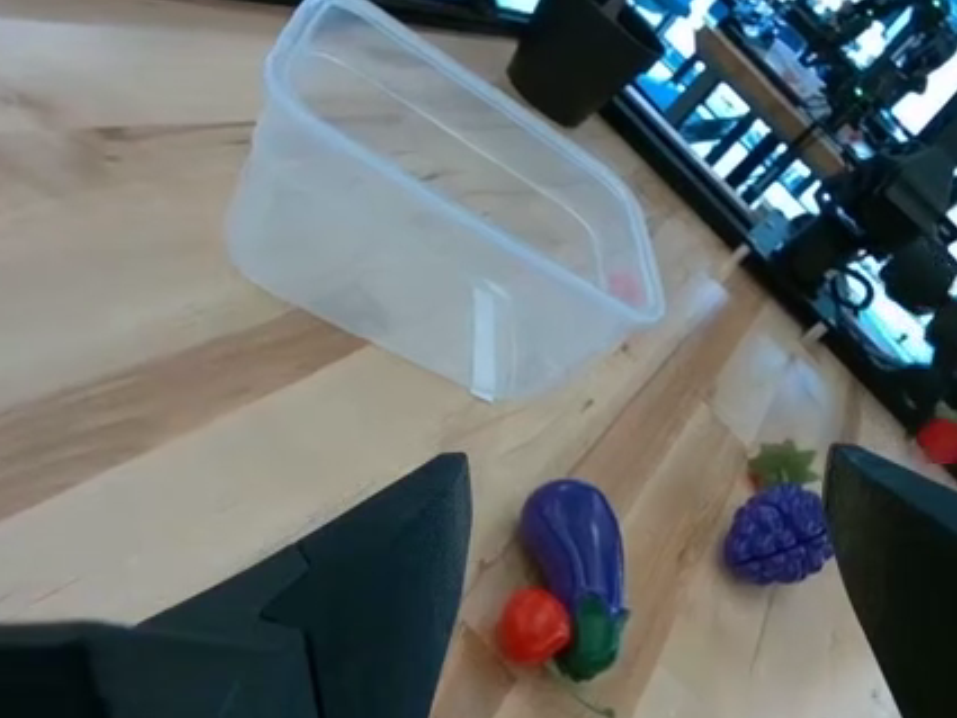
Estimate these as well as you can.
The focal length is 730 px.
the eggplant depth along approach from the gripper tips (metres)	0.14
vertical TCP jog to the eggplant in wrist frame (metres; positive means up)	-0.10
